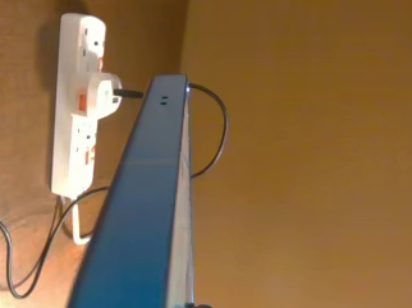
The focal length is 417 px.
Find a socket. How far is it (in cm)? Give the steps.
Pixel: (80, 115)
Endpoints: (69, 197), (84, 16)
Apparent size = sqrt((84 - 69)^2 + (197 - 16)^2) = 182 px
Physical size ≈ 20.5 cm
Depth = focal length * physical size / apparent size = 417 * 20.5 / 182 = 47.0 cm
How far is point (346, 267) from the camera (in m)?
0.791
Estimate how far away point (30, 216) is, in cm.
46.7
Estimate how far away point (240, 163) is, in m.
0.816
